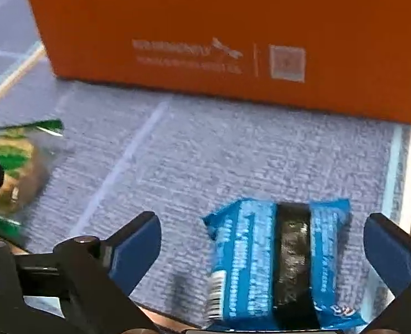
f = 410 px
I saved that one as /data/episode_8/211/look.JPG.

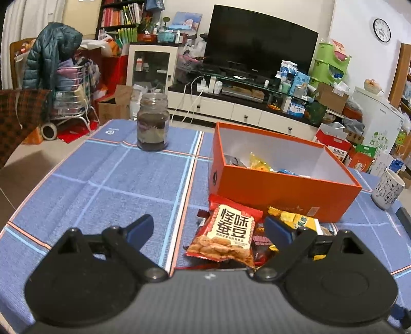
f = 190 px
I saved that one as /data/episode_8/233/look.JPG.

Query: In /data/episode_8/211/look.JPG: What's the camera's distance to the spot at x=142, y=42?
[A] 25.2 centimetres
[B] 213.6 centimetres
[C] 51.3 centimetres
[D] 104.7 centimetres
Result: A
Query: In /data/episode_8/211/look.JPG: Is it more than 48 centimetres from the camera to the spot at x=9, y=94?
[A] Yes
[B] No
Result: B
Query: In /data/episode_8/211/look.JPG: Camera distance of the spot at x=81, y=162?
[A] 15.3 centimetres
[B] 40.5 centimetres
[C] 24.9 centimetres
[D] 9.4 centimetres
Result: C
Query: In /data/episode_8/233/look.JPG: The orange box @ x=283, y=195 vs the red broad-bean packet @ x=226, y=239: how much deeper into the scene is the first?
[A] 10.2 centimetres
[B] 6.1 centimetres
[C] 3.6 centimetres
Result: B
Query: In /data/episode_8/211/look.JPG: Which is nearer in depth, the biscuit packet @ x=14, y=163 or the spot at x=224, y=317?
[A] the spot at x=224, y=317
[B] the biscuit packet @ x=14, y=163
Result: A
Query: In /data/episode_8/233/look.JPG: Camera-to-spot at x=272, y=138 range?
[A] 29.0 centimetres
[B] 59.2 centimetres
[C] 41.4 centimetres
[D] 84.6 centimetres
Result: C
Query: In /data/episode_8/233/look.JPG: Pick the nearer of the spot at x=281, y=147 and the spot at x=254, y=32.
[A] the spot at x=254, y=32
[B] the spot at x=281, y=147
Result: B
